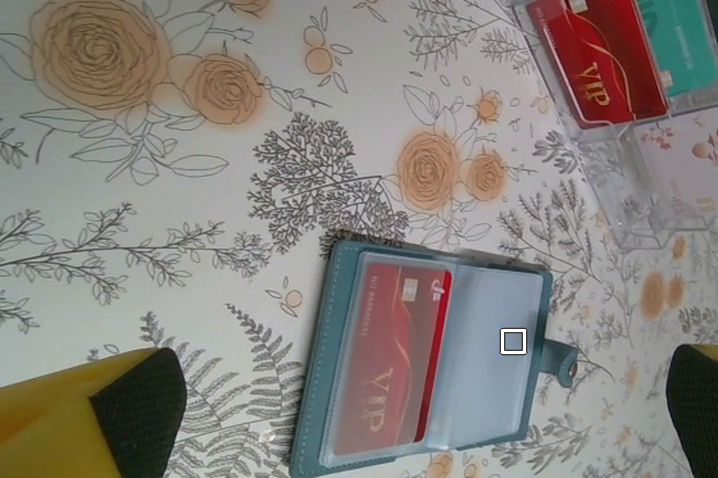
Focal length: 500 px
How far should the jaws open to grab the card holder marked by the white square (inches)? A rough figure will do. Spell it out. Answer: Four inches
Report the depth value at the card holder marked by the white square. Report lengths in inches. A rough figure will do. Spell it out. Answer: Eleven inches
